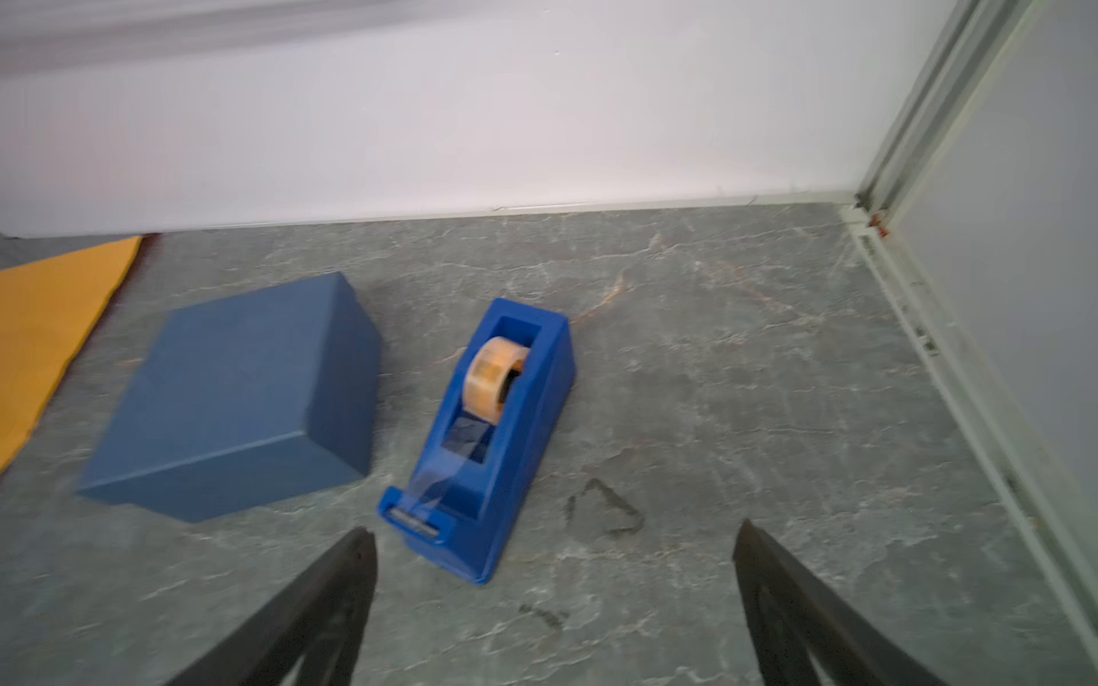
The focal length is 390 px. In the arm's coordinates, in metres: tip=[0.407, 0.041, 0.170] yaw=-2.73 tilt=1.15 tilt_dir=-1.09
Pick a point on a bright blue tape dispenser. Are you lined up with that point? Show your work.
Bright blue tape dispenser: at (516, 422)
Where the gripper would land, going straight down: (595, 611)
Offset right in the picture ≈ -0.035 m
Offset up in the picture ≈ 0.080 m
Picture right, in the arm's axes = (cos(yaw), sin(yaw)) = (cos(-2.73), sin(-2.73)) = (-0.916, -0.400)
Picture up, in the arm's axes = (-sin(yaw), cos(yaw)) = (0.400, -0.916)
Move = offset right × picture right + offset up × picture up = -0.035 × (-0.916, -0.400) + 0.080 × (0.400, -0.916) = (0.064, -0.059) m
Target = tip + move = (0.407, 0.041) + (0.064, -0.059) = (0.471, -0.018) m
Distance to move = √(0.064² + (-0.059)²) = 0.087 m
Lined up (within 0.02 m)? 0.087 ≥ 0.02, so no
